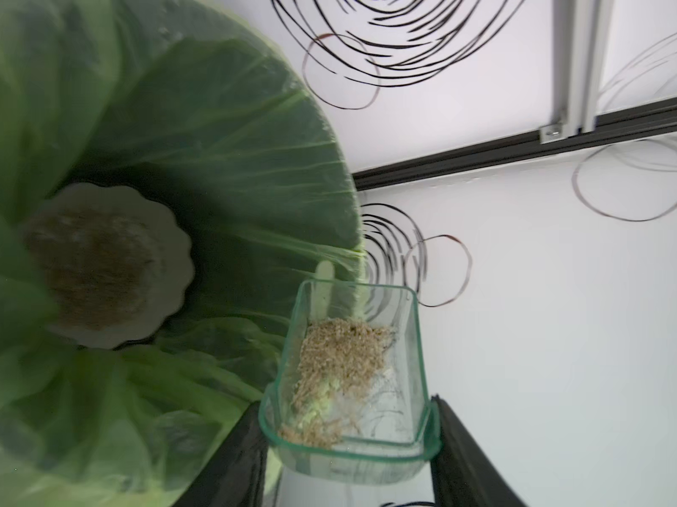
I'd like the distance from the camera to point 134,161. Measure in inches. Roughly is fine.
roughly 9 inches

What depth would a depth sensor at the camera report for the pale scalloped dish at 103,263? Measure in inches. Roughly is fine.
roughly 11 inches

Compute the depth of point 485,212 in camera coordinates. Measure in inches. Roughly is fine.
roughly 19 inches

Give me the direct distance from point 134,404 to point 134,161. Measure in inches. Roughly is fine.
roughly 8 inches

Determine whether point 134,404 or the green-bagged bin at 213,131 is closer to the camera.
point 134,404

